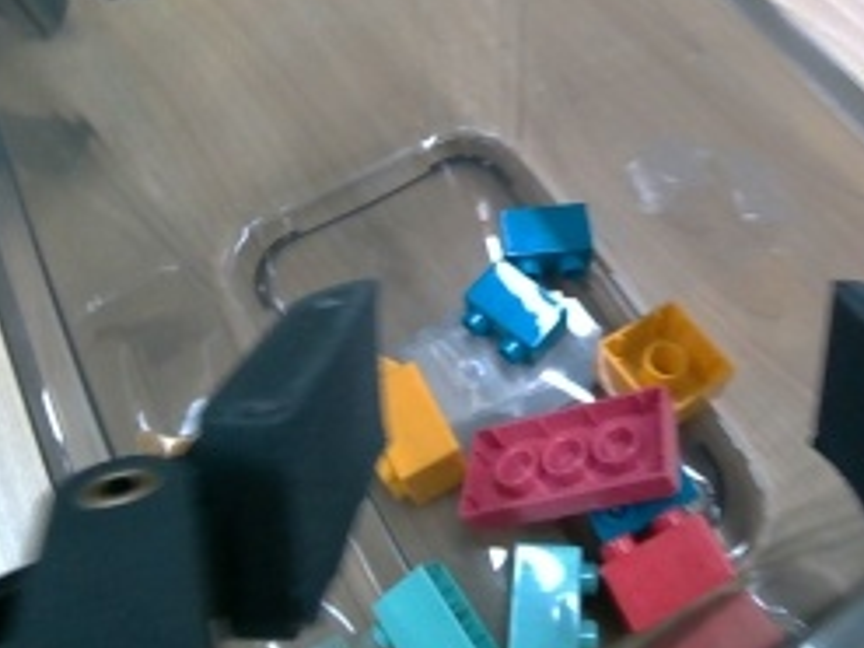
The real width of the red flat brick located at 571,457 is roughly 29 millimeters.
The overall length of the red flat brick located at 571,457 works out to 63 millimeters.
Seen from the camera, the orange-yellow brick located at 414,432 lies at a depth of 232 millimeters.
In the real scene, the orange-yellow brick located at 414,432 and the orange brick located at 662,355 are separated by 82 millimeters, point to point.
